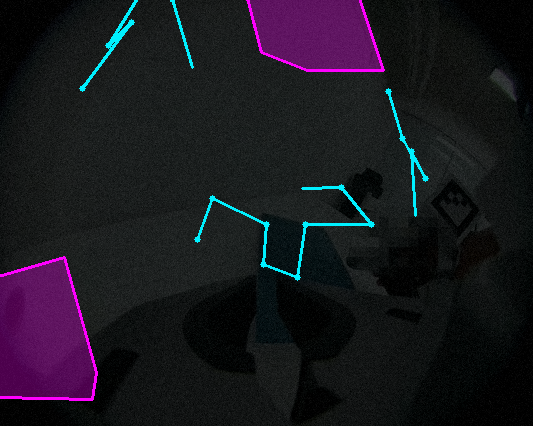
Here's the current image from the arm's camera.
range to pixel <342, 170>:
1235 millimeters.
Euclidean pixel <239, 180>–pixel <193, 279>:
426 millimeters.
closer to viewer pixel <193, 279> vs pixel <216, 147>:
Pixel <193, 279>.
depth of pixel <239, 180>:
489 millimeters.
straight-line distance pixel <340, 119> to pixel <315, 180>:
497 millimeters.
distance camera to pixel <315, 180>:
927 millimeters.
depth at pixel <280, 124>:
453 millimeters.
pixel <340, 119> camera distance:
693 millimeters.
